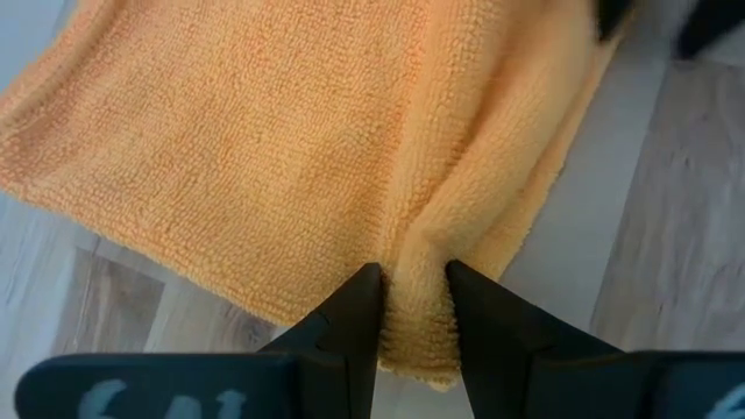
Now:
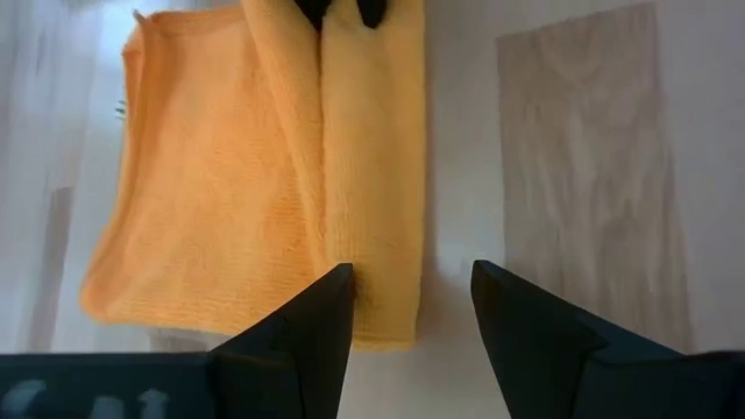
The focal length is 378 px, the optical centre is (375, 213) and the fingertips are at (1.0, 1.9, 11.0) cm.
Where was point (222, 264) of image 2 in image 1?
[236, 200]
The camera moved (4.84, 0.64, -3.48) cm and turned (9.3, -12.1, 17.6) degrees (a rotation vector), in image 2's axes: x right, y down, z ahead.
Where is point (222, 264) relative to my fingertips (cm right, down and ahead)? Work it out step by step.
Match in image 1: (236, 200)
Lens distortion: small
Without the rotation = (236, 200) rotated by (-9.3, 12.1, -17.6) degrees = (330, 289)
Shift in x = 330 − 222 = 108 px
Pixels from centre = 330 − 375 = -45 px
Depth = (focal length × move right − pixels from centre × move ahead) / shift = (378 × 4.84 − (-45) × (-3.48)) / 108 = (1829.52 − 156.6) / 108 = 1672.92 / 108 = 15.5 cm
Right of the camera = (x − centre x) × depth / focal length = (222 − 375) × 15.5 / 378 = -6.3 cm
Down from the camera = (y − centre y) × depth / focal length = (264 − 213) × 15.5 / 378 = 2.1 cm
Offset = (right, down, depth) − fingertips = (-6.3, 2.1, 15.5) − (1.0, 1.9, 11.0) = (-7.3, 0.2, 4.5) cm
If I closed now, would that point be between the fingertips? no
